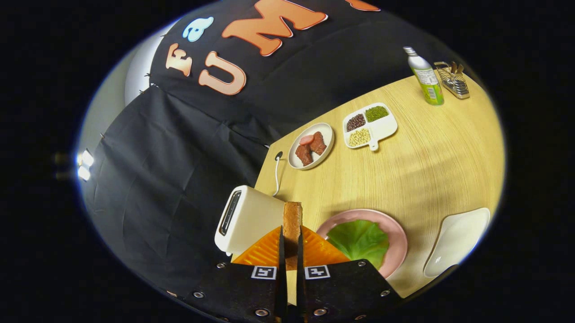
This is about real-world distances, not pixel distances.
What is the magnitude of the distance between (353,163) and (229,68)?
796 mm

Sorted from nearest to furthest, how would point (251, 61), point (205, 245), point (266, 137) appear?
point (251, 61) → point (205, 245) → point (266, 137)

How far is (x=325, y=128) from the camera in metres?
0.522

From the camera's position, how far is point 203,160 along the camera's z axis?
0.907 m

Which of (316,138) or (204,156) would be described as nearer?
(316,138)

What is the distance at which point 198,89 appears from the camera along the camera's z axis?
732 millimetres

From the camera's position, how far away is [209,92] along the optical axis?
0.759 m

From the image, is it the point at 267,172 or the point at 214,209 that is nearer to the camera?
the point at 267,172

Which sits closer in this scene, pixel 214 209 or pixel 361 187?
pixel 361 187

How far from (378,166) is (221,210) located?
957 millimetres

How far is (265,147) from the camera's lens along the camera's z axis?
1175 mm

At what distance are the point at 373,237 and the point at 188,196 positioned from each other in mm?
987

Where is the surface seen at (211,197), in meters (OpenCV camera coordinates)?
(-0.540, 0.230, 0.869)

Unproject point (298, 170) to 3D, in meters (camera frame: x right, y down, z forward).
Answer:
(0.024, 0.012, 0.529)

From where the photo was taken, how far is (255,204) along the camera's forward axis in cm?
35.8

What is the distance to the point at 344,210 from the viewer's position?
0.308m

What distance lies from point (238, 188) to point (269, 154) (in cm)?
49.2

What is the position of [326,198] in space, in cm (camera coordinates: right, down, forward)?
(8.9, 9.3, 36.8)

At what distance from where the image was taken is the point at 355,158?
363mm

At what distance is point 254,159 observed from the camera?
3.759ft

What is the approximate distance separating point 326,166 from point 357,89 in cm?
44.6

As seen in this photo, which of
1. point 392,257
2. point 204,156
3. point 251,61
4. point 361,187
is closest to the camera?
point 392,257

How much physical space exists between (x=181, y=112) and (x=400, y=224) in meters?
1.388
